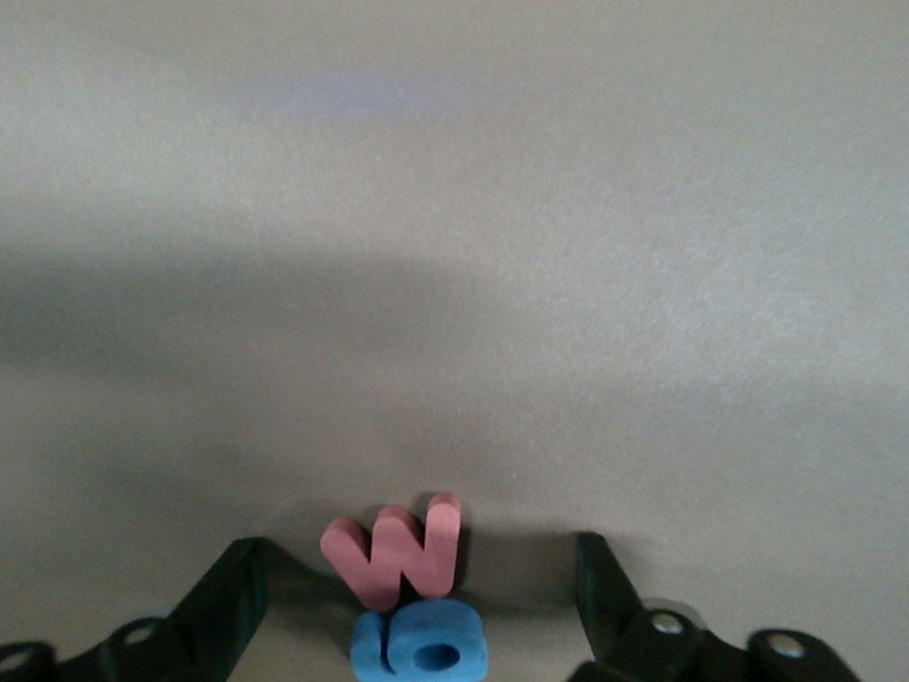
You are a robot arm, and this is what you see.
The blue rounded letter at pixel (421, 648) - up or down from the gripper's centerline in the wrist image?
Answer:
Down
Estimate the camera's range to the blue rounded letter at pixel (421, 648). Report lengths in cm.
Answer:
14.0 cm
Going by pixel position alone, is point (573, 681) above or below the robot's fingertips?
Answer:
Below
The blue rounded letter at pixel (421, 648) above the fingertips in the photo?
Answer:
No
